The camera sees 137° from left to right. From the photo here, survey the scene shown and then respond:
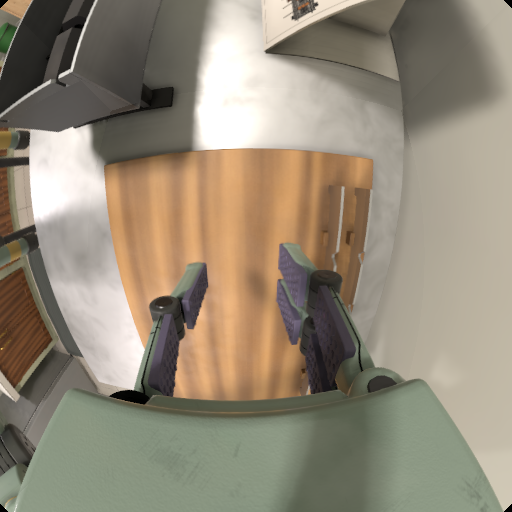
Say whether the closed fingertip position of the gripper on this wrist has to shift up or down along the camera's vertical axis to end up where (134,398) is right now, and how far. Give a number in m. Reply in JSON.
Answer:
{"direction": "down", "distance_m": 0.020}

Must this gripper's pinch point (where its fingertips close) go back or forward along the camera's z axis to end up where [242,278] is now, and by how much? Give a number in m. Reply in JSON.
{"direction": "forward", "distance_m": 0.132}

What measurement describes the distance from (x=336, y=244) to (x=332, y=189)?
61 mm

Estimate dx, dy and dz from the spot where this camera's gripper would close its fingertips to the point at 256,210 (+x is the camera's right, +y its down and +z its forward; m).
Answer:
(0.008, -0.069, 0.104)

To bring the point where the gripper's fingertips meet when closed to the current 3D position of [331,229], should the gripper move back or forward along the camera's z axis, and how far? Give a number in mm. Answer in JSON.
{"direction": "forward", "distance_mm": 99}

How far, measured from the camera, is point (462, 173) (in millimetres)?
147

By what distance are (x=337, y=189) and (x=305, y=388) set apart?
0.319 metres

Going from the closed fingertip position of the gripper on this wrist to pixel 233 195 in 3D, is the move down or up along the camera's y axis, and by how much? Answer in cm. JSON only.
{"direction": "up", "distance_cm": 8.4}

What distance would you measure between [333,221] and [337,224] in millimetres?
11

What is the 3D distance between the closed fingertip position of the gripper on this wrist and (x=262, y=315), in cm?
16.6

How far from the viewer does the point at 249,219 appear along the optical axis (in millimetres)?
236

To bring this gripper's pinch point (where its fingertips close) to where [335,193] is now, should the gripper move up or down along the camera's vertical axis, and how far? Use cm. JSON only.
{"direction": "up", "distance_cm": 8.5}

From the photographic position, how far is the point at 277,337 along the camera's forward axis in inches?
11.76

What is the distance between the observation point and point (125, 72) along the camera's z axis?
106mm

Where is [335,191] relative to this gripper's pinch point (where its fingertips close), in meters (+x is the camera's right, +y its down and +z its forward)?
(0.092, -0.087, 0.081)

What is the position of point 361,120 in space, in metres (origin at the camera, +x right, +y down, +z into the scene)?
(0.131, -0.169, 0.208)

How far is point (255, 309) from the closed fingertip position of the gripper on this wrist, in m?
0.158

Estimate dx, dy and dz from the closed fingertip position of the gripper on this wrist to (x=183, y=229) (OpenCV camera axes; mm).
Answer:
(-75, -49, 106)

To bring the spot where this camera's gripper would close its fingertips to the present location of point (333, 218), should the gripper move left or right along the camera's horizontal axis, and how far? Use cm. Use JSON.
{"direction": "right", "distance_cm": 9.2}

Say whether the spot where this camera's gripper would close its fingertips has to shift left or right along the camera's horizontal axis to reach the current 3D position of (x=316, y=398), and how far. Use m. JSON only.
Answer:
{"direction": "right", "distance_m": 0.021}
